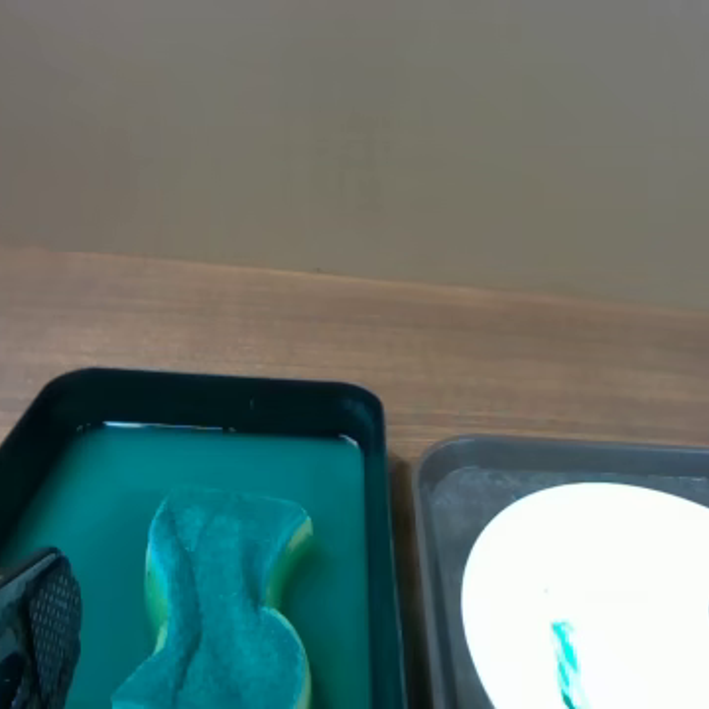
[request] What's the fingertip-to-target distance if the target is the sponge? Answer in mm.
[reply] ~162mm.
